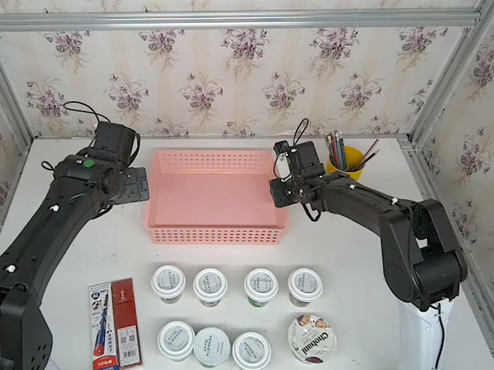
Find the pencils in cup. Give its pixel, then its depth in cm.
(331, 138), 99.4 cm
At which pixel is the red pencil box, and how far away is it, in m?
(127, 325), 0.860 m
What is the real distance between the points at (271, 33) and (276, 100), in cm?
21.2
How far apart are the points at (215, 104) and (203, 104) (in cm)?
3.8
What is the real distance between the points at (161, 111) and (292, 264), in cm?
57.5
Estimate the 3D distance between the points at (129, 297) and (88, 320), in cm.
9.6
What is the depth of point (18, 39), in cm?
101.7
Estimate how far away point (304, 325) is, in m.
0.820
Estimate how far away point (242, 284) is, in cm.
86.2
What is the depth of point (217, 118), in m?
1.220
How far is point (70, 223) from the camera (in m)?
0.531
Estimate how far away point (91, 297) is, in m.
0.897
